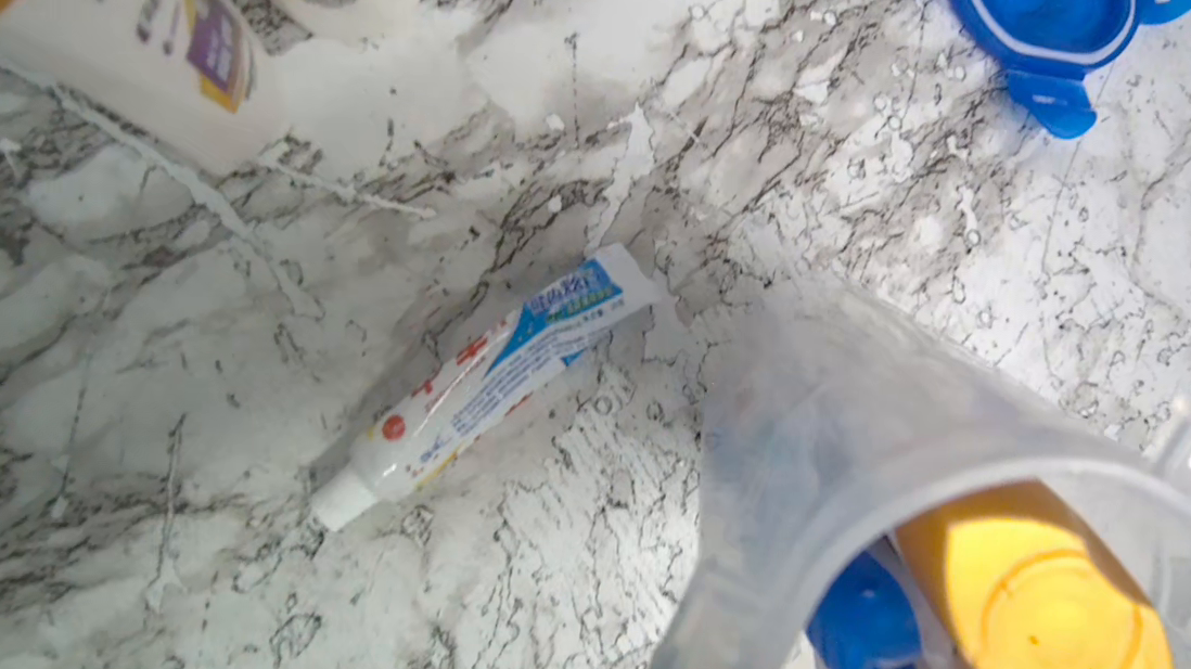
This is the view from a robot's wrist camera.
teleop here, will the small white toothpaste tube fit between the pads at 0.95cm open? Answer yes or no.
No

